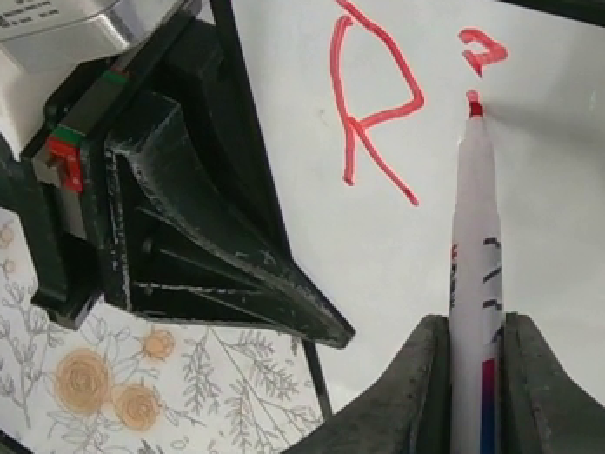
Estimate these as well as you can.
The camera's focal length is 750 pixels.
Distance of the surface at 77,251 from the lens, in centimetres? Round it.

I'd say 26 centimetres.

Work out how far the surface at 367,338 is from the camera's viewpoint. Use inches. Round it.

That's 11 inches.

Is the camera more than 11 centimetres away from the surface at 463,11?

Yes.

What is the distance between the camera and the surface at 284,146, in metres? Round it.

The surface at 284,146 sits about 0.22 metres away.

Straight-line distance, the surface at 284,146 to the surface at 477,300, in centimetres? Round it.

The distance is about 11 centimetres.

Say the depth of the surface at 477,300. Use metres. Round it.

0.13 metres from the camera.

